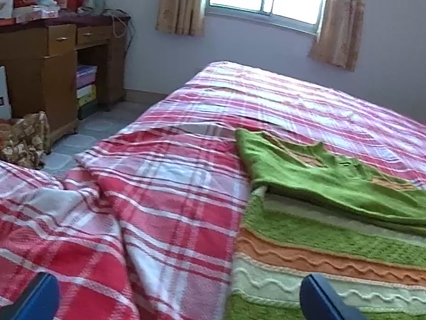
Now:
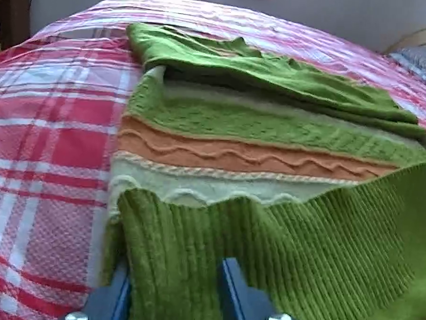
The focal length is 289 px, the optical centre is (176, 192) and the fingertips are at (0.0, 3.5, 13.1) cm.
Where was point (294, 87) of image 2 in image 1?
[353, 202]
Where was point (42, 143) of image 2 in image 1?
[187, 235]
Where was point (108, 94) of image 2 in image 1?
[227, 202]
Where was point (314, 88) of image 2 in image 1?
[368, 202]
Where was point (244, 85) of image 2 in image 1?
[318, 201]
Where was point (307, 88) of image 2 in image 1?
[362, 202]
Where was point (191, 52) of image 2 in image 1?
[283, 164]
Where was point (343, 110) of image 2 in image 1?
[387, 221]
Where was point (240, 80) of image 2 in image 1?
[315, 199]
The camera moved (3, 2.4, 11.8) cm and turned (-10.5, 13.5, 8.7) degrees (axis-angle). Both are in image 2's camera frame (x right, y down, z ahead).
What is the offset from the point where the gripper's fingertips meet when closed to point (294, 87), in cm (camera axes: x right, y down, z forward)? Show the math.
Same point in image 1: (353, 202)
Lens distortion: too large to triangulate
Estimated depth ≈ 27.2 cm
Right of the camera ≈ 12.4 cm
Down from the camera ≈ -11.0 cm
Offset = (right, down, depth) - fingertips = (12.4, -11.0, 27.2) - (0.0, 3.5, 13.1) = (12.4, -14.5, 14.1) cm
Would the fingertips close on that exact spot? no
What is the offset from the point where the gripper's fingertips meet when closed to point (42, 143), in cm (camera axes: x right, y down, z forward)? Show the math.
Same point in image 1: (187, 235)
Lens distortion: too large to triangulate
Estimated depth ≈ 16.3 cm
Right of the camera ≈ -8.3 cm
Down from the camera ≈ -3.0 cm
Offset = (right, down, depth) - fingertips = (-8.3, -3.0, 16.3) - (0.0, 3.5, 13.1) = (-8.3, -6.5, 3.2) cm
Would the fingertips close on that exact spot? no
